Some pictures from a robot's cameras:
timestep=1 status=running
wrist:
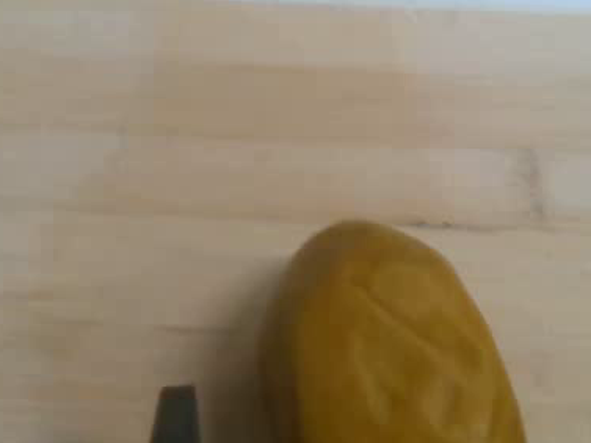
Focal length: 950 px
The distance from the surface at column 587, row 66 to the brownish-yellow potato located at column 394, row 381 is 0.145 metres.
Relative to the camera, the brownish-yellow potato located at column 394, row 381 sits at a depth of 0.192 metres.
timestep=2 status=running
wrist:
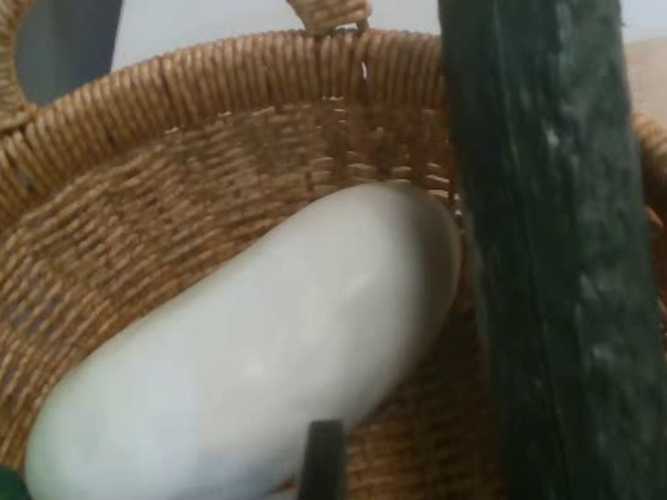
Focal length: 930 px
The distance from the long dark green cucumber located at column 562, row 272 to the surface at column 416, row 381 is 0.093 metres.
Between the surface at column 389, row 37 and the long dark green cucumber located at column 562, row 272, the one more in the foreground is the long dark green cucumber located at column 562, row 272.
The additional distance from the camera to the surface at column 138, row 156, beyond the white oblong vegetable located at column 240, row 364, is 0.039 metres.
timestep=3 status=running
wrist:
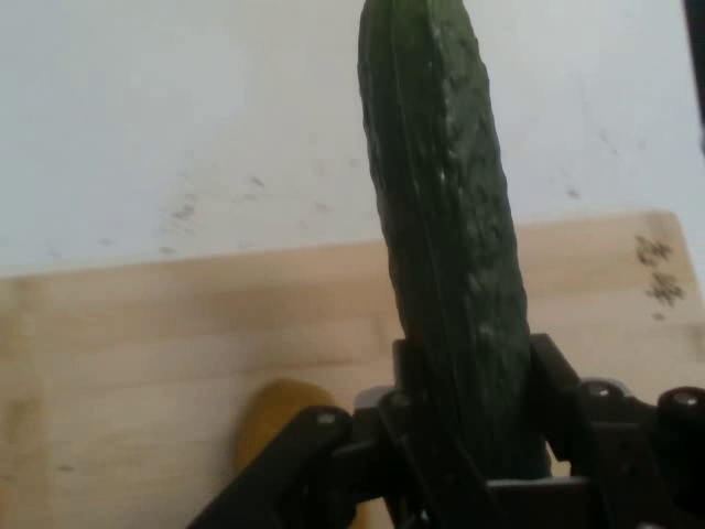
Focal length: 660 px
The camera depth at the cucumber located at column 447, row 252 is 0.152 metres.
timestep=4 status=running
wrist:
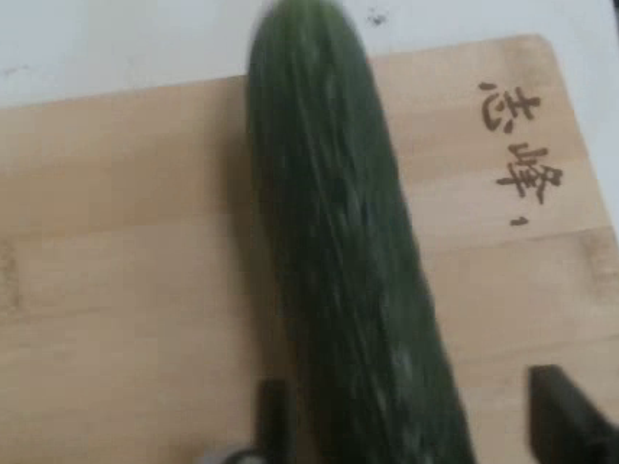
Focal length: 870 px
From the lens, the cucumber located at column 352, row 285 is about 0.212 metres away.
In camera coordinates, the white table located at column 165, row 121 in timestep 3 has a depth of 0.435 metres.
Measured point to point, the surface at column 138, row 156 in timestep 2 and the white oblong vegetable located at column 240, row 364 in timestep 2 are 0.074 metres apart.
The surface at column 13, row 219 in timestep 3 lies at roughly 0.403 metres from the camera.
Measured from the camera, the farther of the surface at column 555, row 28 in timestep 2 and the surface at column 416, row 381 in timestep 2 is the surface at column 416, row 381 in timestep 2.
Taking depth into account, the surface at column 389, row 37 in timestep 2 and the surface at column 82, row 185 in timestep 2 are 0.095 metres apart.
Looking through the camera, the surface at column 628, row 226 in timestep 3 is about 0.396 metres away.
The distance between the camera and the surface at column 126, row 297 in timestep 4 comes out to 0.256 metres.
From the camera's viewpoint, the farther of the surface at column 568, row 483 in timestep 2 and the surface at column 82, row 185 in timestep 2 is the surface at column 82, row 185 in timestep 2.
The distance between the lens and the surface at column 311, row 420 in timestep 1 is 0.192 metres.
